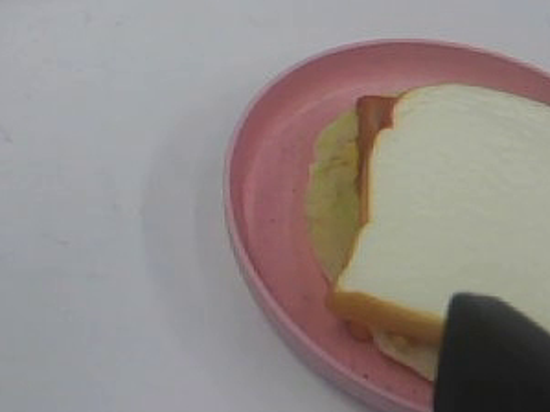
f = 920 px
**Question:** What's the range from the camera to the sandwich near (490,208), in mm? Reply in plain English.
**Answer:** The sandwich near (490,208) appears at a camera distance of 402 millimetres.

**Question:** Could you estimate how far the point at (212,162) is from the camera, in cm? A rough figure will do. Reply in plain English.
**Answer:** The point at (212,162) is at a depth of 46 centimetres.

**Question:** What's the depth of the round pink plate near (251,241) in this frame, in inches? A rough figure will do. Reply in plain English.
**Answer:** Along the camera's viewing axis, the round pink plate near (251,241) is 17 inches out.

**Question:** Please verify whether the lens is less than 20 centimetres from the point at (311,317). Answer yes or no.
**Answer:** No

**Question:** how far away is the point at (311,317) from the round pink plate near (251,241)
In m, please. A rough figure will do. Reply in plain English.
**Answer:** The distance separating the round pink plate near (251,241) and the point at (311,317) is roughly 0.05 metres.

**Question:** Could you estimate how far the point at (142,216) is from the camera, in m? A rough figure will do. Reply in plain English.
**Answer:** Along the camera's viewing axis, the point at (142,216) is 0.44 metres out.

